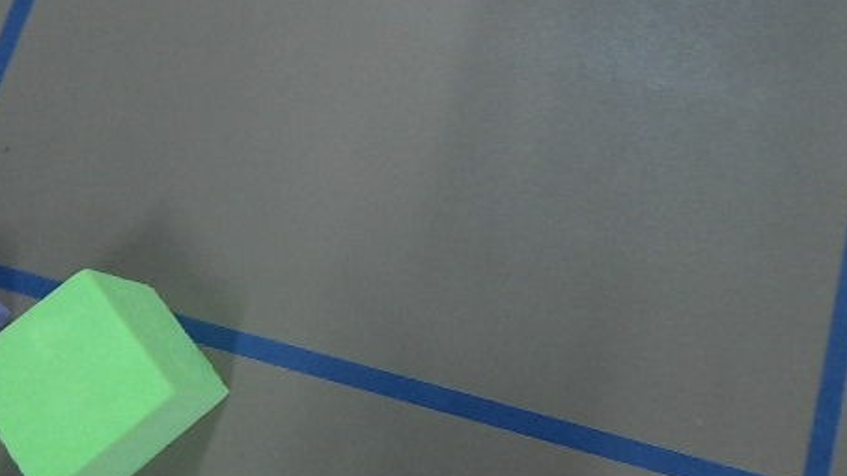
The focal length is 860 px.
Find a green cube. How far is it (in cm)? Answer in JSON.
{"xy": [94, 379], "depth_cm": 31.5}
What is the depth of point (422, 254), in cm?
37.6
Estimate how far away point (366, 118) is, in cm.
39.1
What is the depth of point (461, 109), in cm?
38.9
